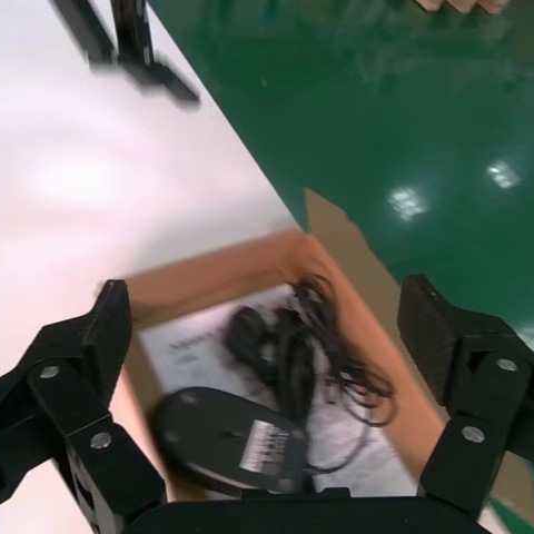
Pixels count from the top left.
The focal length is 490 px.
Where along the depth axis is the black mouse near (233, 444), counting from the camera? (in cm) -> Estimated at 29.6 centimetres.
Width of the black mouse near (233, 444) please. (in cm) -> Maybe 5.8 centimetres.
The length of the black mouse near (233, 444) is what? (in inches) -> Around 4.1 inches long.
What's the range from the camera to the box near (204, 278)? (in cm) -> 36.9 centimetres or so.
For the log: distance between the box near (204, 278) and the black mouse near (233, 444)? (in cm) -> It's about 12.6 centimetres.
